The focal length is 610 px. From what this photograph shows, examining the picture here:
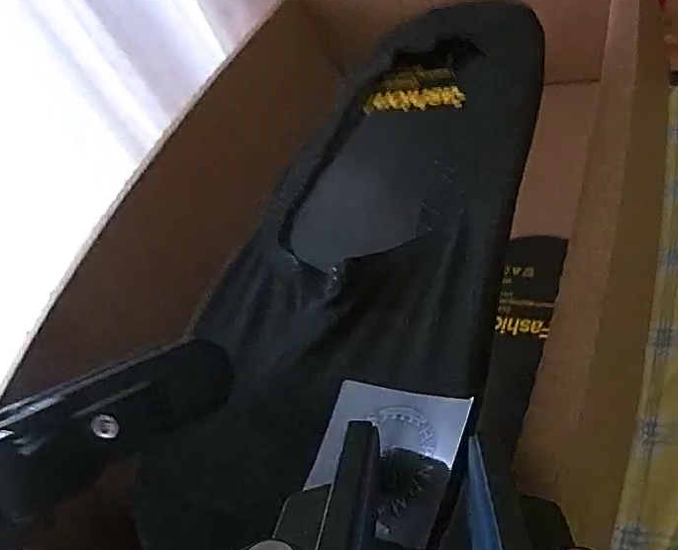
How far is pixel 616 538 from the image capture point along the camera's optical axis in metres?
0.195

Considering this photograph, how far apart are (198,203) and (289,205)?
15.5 cm

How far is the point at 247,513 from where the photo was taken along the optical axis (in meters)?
0.141

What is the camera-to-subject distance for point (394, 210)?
0.557 ft

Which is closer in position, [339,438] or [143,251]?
[339,438]

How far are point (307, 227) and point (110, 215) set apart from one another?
5.87 inches

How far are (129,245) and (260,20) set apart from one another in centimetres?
18.0

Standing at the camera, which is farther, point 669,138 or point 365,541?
point 669,138

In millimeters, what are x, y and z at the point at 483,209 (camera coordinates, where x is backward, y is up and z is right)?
(-152, 17, 37)

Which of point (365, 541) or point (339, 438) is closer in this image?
point (365, 541)

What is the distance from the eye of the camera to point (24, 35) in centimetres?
37.8

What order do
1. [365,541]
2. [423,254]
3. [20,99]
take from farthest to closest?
[20,99] → [423,254] → [365,541]

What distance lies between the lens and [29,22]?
14.76 inches

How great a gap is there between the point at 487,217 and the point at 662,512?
0.140 meters

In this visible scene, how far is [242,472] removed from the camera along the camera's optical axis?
0.148 m

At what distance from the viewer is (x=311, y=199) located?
0.624 feet

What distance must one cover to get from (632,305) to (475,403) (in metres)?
0.092

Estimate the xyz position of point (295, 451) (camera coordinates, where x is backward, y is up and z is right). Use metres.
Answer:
(-0.144, -0.043, -0.011)

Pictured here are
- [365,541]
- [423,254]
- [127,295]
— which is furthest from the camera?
[127,295]

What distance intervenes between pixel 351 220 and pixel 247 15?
11.27 inches

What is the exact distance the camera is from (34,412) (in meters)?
0.108

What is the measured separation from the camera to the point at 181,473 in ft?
0.509

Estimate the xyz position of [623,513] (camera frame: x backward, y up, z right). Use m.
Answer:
(-0.199, -0.091, 0.105)
